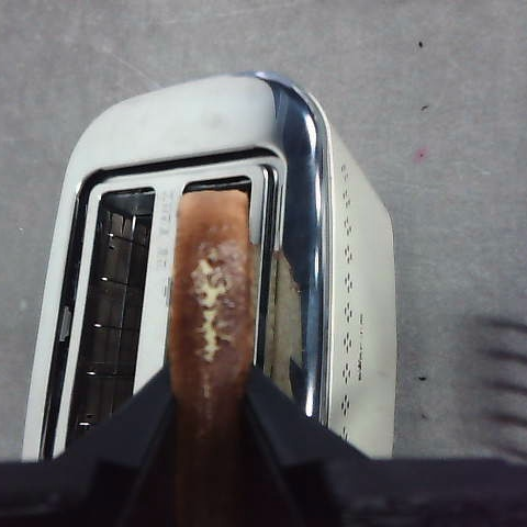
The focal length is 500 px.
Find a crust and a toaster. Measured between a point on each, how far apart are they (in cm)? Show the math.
Crust: pixel (212, 296), depth ≈ 10.0 cm
Toaster: pixel (178, 120), depth ≈ 25.5 cm
Gap across the image ≈ 8.2 cm
Depth gap = 25.5 - 10.0 = 15.5 cm
Straight-line distance = √(gap across the image² + depth gap²) = √(8.2² + 15.5²) = 17.5 cm
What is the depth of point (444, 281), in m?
0.343
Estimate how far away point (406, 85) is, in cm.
38.4
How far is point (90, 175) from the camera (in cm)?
28.1
